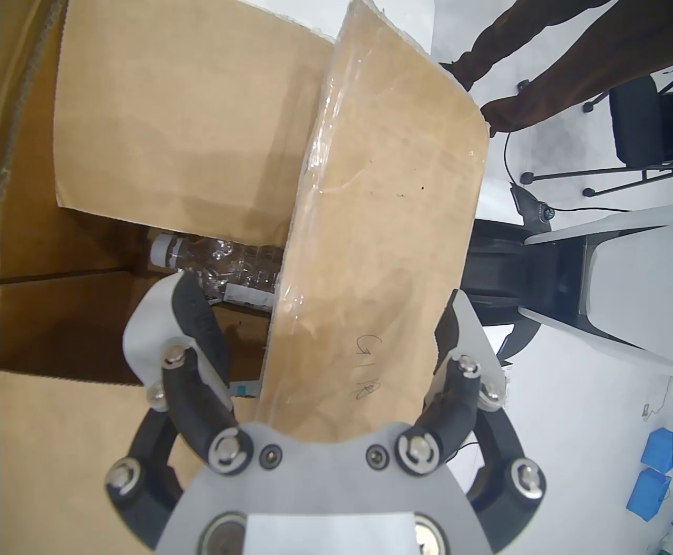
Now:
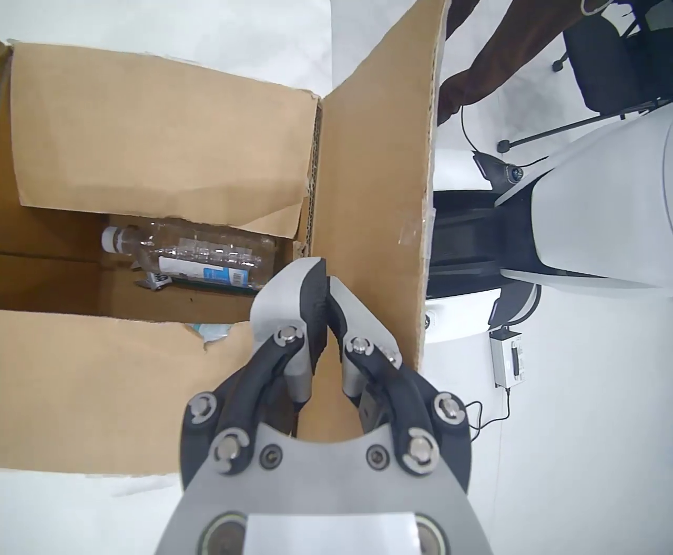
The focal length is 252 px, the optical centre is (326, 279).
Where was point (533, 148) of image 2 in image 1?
[554, 186]
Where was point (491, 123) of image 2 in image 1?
[518, 153]
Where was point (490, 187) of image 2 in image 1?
[522, 222]
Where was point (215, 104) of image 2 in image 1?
[380, 123]
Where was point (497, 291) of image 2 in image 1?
[510, 327]
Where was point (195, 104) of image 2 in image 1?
[356, 117]
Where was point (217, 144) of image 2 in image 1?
[373, 177]
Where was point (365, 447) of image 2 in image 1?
on the gripper
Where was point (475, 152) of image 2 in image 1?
[512, 184]
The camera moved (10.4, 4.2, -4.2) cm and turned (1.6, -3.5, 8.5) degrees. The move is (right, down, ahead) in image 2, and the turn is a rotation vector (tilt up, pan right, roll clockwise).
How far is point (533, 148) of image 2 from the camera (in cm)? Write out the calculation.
In image 1: (554, 186)
Lens distortion: too large to triangulate
Depth by eye ≈ 122.6 cm
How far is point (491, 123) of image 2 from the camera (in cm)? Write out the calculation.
In image 1: (518, 153)
Lens distortion: too large to triangulate
Depth by eye ≈ 118.5 cm
